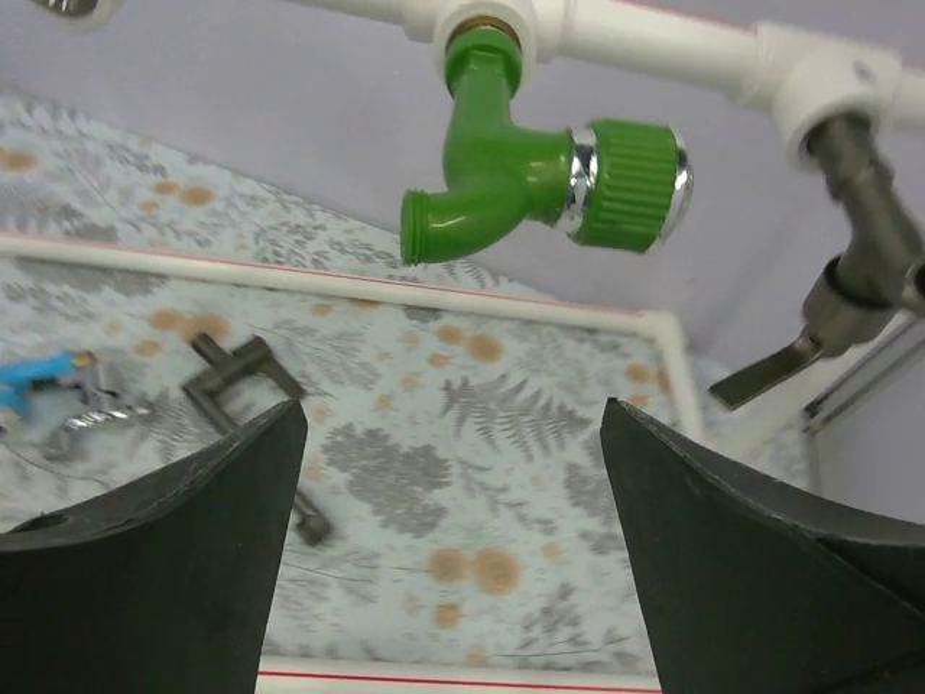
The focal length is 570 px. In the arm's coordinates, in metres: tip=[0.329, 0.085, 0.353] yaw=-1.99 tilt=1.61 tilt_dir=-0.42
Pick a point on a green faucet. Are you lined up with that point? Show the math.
Green faucet: pixel (612, 181)
Spot straight below the gripper: (379, 685)
Error right in the picture ≈ 0.037 m
Error up in the picture ≈ 0.049 m
Picture right, in the arm's axes = (cos(yaw), sin(yaw)) = (cos(-1.99), sin(-1.99)) = (-0.407, -0.913)
Picture up, in the arm's axes = (-sin(yaw), cos(yaw)) = (0.913, -0.407)
Move = error right · picture right + error up · picture up = 0.037 · (-0.407, -0.913) + 0.049 · (0.913, -0.407) = (0.030, -0.054) m
New position = tip + move = (0.329, 0.085) + (0.030, -0.054) = (0.359, 0.031) m
Distance to move = √(0.030² + (-0.054)²) = 0.062 m
Lined up (within 0.02 m)? 0.062 ≥ 0.02, so no
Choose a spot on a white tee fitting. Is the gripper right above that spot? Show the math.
White tee fitting: pixel (807, 78)
Spot straight below the gripper: (379, 685)
Error right in the picture ≈ 0.139 m
Error up in the picture ≈ 0.144 m
Picture right, in the arm's axes = (cos(yaw), sin(yaw)) = (cos(-1.99), sin(-1.99)) = (-0.407, -0.913)
Picture up, in the arm's axes = (-sin(yaw), cos(yaw)) = (0.913, -0.407)
Move = error right · picture right + error up · picture up = 0.139 · (-0.407, -0.913) + 0.144 · (0.913, -0.407) = (0.075, -0.186) m
New position = tip + move = (0.329, 0.085) + (0.075, -0.186) = (0.404, -0.101) m
Distance to move = √(0.075² + (-0.186)²) = 0.201 m
Lined up (within 0.02 m)? 0.201 ≥ 0.02, so no
